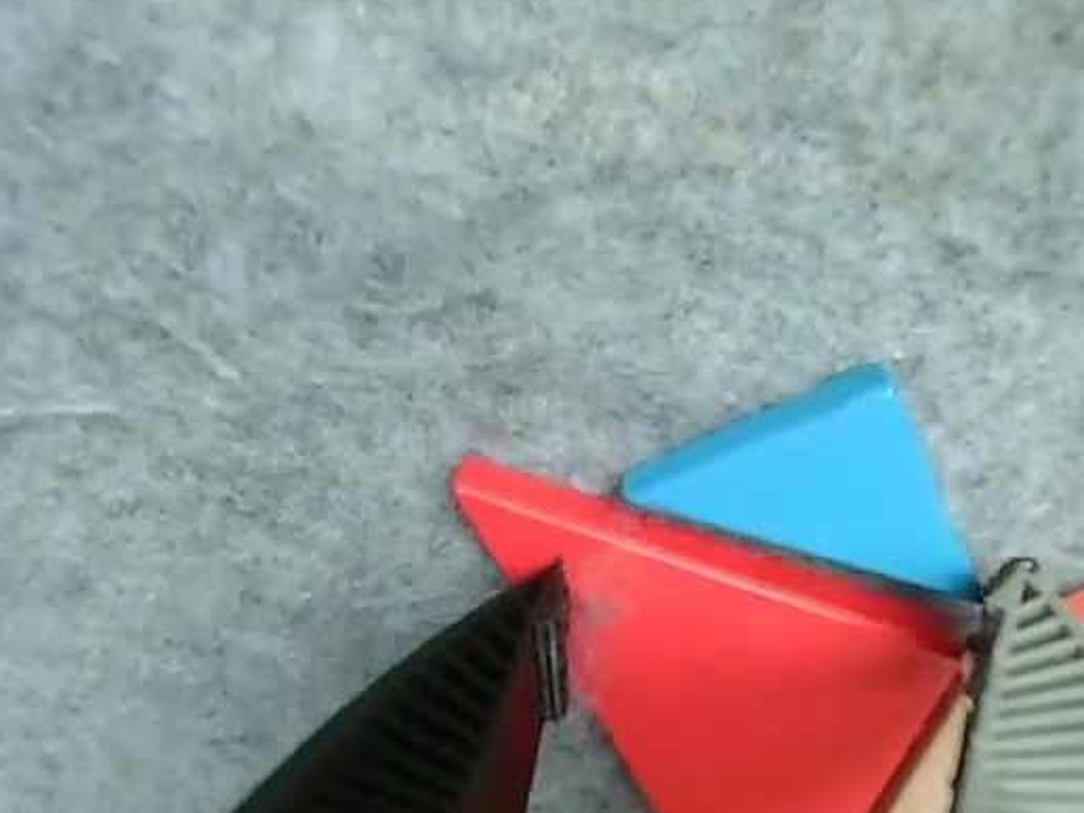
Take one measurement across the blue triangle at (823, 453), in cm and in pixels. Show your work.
Physical span ≈ 2.3 cm
Endpoints: (794, 551), (850, 368)
Apparent span = sqrt((850 - 794)^2 + (551 - 368)^2) = 191 px
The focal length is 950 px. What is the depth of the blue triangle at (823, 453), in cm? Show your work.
Distance = focal length * physical span / apparent span = 950 * 2.3 / 191 = 11.4 cm
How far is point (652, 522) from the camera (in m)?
0.121
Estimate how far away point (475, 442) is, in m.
0.121
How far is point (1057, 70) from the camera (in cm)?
10.2
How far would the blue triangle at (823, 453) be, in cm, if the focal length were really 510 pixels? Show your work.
Distance = focal length * physical span / apparent span = 510 * 2.3 / 191 = 6.1 cm
